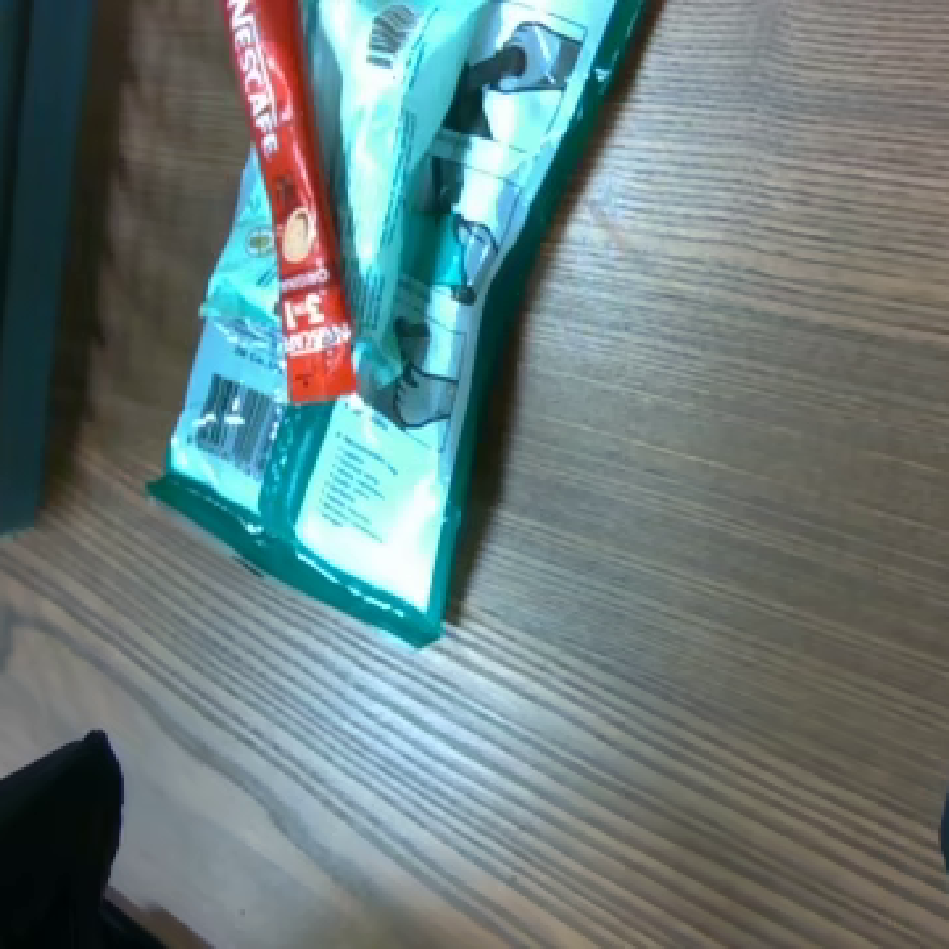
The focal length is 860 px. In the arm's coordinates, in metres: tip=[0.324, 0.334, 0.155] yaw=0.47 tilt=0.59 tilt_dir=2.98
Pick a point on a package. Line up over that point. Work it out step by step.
Package: pixel (462, 83)
Going straight down, the gripper lands at: (812, 550)
Error right in the image ≈ -0.102 m
Error up in the image ≈ 0.136 m
Image right, in the arm's axes = (cos(yaw), sin(yaw)) = (cos(0.47), sin(0.47)) = (0.892, 0.453)
Image up, in the arm's axes = (-sin(yaw), cos(yaw)) = (-0.453, 0.892)
Move = error right × image right + error up × image up = -0.102 × (0.892, 0.453) + 0.136 × (-0.453, 0.892) = (-0.153, 0.075) m
Goal = tip + move = (0.324, 0.334) + (-0.153, 0.075) = (0.171, 0.409) m
Distance to move = √((-0.153)² + 0.075²) = 0.170 m
Lined up already (within 0.02 m)? 0.170 ≥ 0.02, so no
